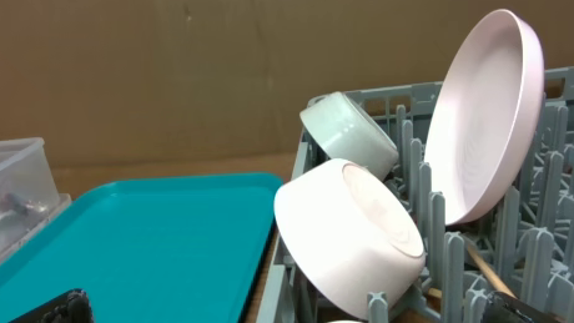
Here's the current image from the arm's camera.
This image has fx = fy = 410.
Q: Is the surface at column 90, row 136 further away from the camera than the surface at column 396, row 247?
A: Yep
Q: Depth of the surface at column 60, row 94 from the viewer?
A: Roughly 68.8 centimetres
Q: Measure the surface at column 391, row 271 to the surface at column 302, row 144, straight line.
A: Roughly 19.4 centimetres
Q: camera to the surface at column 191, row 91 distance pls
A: Roughly 64.0 centimetres
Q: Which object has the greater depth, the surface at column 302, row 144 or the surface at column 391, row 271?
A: The surface at column 302, row 144
